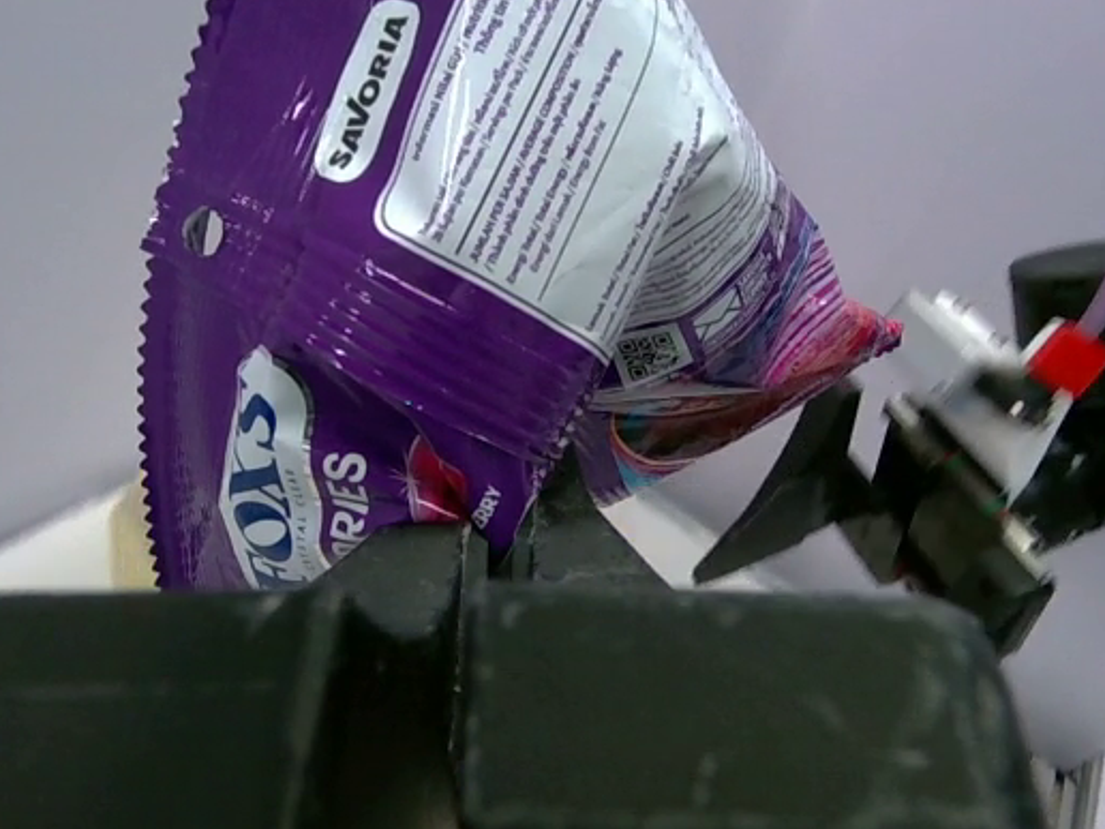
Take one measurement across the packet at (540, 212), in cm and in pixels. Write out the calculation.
Real size ≈ 9.5 cm
Edges: (157, 212), (801, 212)
Size in the image = 801 − 157 = 644 px
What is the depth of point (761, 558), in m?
0.393
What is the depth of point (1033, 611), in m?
0.290
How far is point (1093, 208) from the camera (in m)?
0.550
